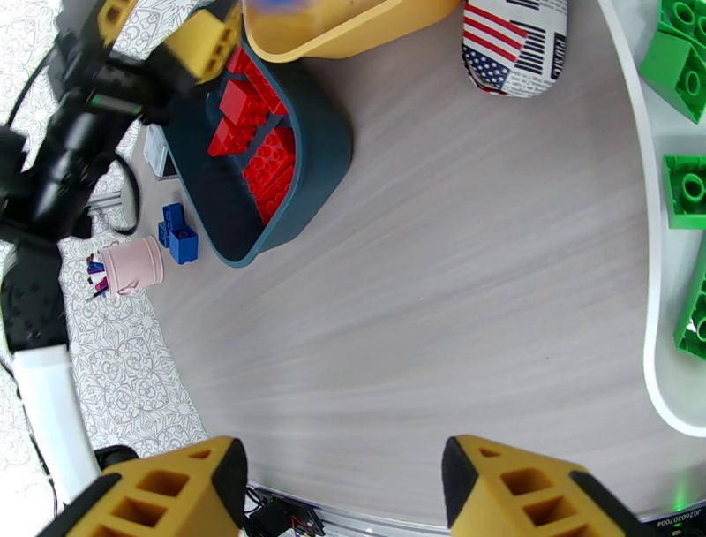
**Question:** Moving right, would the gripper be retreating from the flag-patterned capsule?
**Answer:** No.

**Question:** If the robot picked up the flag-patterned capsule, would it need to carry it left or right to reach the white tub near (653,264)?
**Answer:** Right.

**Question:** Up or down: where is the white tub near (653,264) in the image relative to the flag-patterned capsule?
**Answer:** Down.

